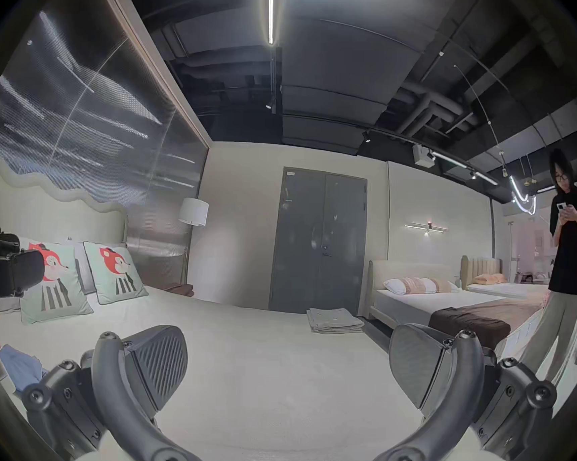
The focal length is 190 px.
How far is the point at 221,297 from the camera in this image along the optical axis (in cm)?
274.4

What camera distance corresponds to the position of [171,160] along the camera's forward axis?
2054 millimetres

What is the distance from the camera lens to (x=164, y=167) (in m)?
1.932

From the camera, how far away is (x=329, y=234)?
294.8 cm

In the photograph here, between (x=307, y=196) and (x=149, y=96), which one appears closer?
(x=149, y=96)

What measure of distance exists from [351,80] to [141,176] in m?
2.436

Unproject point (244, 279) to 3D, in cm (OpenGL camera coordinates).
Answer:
(-66.8, -74.7, -280.3)

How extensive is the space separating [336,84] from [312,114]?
0.656 meters

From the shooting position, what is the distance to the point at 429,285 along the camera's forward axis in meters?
2.302

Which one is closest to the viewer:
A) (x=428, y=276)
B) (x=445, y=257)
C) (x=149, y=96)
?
(x=149, y=96)

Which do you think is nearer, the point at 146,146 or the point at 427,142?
the point at 146,146

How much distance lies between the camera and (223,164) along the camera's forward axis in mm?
3047

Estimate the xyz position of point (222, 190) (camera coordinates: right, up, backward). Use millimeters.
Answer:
(-1075, 659, -2980)

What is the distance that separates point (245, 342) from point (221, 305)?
1.846 ft

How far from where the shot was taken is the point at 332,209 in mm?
3003

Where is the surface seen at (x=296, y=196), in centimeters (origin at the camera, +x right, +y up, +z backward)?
(13.4, 54.7, -301.1)

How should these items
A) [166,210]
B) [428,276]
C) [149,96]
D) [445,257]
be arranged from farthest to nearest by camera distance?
1. [445,257]
2. [428,276]
3. [166,210]
4. [149,96]

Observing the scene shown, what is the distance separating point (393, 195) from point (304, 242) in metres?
1.827

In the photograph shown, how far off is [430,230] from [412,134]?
191.3 centimetres

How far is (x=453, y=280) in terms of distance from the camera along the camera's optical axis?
8.947 ft

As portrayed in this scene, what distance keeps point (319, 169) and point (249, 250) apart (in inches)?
68.88

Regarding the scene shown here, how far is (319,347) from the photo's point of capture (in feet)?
2.461

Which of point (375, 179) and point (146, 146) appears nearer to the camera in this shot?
point (146, 146)
